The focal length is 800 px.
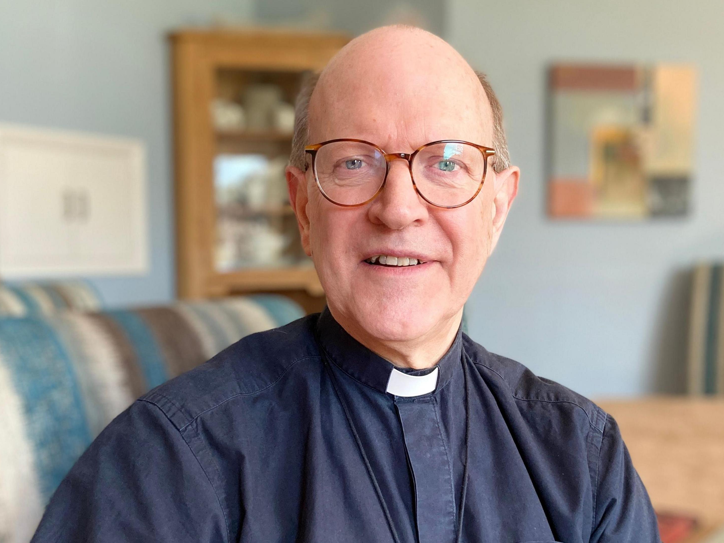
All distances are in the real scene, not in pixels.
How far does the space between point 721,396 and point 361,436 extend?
2.48 m

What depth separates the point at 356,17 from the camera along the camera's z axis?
3.72 meters

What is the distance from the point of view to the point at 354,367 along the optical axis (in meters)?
0.71

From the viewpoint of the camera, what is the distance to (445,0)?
10.0 ft

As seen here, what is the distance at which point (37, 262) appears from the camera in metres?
3.29

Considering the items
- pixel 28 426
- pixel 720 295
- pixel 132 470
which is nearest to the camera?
pixel 132 470

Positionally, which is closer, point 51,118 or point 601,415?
point 601,415

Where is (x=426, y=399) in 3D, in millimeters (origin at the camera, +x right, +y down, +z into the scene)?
(57, 112, 702)

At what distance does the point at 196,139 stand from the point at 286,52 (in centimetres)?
57

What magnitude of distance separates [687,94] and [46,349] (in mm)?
2991

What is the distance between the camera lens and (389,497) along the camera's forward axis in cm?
66

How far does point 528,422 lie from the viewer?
27.4 inches

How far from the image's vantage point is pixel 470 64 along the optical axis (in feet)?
2.05

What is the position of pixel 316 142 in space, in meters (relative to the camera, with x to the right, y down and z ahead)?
(-0.04, -0.10, 0.64)

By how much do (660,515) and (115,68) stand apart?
10.2 feet

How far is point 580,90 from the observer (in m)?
3.17

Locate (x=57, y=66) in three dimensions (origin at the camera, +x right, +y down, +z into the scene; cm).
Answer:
(-127, -85, 332)

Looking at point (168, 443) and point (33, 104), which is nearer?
point (168, 443)

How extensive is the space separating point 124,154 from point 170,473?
10.5 ft

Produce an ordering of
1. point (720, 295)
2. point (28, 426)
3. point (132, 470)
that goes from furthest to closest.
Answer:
point (720, 295), point (28, 426), point (132, 470)

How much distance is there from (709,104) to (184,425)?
10.4 ft

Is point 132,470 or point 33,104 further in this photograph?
point 33,104

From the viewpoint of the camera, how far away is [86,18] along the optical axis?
3455 mm
